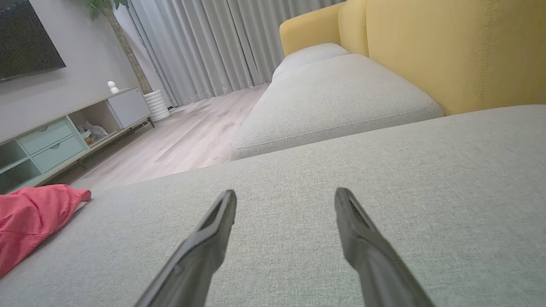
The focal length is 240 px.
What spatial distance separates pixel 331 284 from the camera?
0.593ft

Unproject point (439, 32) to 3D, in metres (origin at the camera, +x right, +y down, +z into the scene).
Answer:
(0.397, -0.289, 0.585)

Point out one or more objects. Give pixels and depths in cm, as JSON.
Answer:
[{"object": "low TV cabinet", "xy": [43, 137], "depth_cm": 185.4}]

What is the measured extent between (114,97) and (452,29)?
113.09 inches

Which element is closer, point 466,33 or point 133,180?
point 466,33

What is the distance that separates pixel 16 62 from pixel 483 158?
3.00 meters

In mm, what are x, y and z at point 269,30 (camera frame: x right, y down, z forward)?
(-51, -1659, 3457)

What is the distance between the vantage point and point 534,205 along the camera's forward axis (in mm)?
190

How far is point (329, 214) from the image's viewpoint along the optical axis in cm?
24.6

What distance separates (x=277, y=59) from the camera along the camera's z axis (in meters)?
3.60

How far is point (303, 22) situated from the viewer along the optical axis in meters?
2.59

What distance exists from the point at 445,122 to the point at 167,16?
159.20 inches

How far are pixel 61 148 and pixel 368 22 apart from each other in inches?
93.09

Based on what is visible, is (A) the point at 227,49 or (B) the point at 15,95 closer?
(B) the point at 15,95

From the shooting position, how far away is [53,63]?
2.32m

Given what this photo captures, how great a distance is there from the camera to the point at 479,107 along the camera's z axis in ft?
1.67

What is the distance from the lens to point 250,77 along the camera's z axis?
3.74 meters

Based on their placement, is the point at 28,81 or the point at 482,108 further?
the point at 28,81
